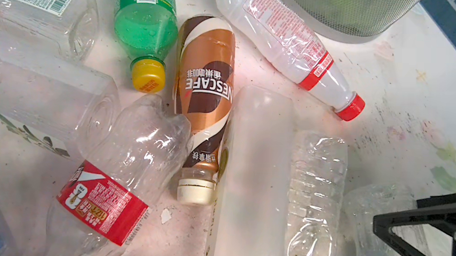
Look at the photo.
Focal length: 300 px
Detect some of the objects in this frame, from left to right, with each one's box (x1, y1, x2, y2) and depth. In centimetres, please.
1. clear bottle yellow cap: [132, 58, 165, 93]; 27.4 cm
2. brown Nescafe bottle: [175, 15, 235, 205]; 26.7 cm
3. clear bottle white cap: [177, 179, 216, 206]; 25.7 cm

